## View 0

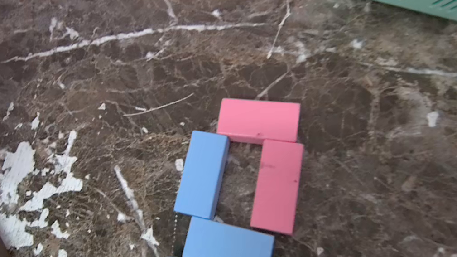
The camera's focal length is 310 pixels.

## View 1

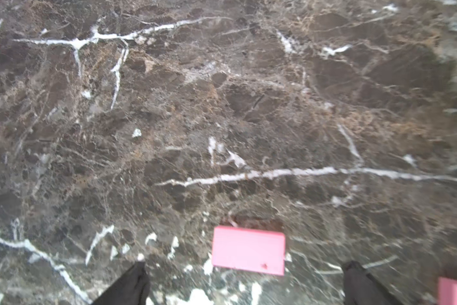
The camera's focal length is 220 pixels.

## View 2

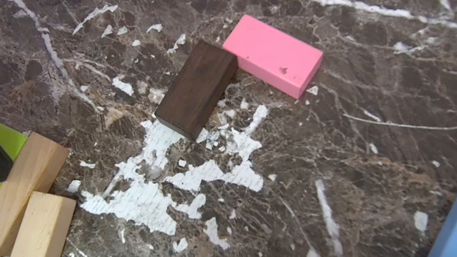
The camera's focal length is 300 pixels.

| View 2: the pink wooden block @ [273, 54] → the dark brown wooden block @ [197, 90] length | 0.05 meters. |
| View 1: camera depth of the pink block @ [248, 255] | 0.18 meters. |
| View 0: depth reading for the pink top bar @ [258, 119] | 0.23 meters. |
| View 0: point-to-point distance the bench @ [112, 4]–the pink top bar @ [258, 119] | 0.20 meters. |
